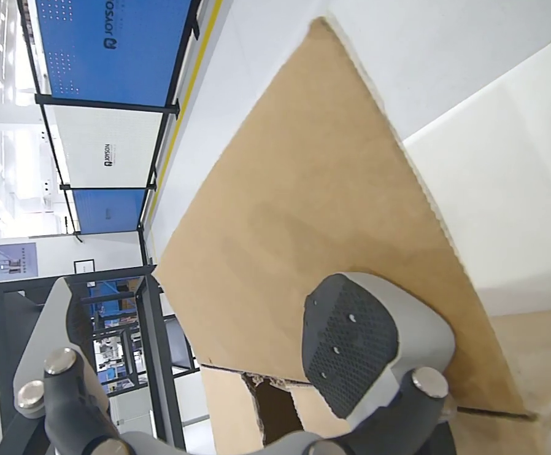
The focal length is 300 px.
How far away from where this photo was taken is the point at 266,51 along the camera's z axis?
1.524 meters

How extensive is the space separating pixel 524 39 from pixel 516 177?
0.735m

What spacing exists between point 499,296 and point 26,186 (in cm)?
555.5

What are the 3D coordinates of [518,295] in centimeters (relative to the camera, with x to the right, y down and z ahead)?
(16.7, 4.7, 21.5)

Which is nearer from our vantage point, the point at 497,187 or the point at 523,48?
the point at 497,187

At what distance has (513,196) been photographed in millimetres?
214

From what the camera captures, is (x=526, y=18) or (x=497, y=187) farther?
(x=526, y=18)

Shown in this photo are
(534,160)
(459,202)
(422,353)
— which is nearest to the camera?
(422,353)

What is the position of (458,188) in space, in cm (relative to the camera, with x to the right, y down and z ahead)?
(14.0, -2.9, 24.4)

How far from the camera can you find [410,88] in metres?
0.933

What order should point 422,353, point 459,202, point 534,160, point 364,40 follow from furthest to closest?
point 364,40 → point 459,202 → point 534,160 → point 422,353

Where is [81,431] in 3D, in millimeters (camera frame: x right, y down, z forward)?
(-41, 44, 55)

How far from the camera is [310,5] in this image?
4.066ft

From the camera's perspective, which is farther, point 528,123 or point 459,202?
point 459,202

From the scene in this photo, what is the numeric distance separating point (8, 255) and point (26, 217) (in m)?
1.250

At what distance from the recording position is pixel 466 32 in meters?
0.794

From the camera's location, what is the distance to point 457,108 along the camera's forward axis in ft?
0.783

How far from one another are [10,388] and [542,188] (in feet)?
2.697

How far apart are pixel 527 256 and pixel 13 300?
2.815 ft

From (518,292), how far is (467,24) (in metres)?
0.858

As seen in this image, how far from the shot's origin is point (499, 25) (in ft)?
2.403

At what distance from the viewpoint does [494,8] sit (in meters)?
0.736

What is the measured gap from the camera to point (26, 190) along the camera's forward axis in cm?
405.2
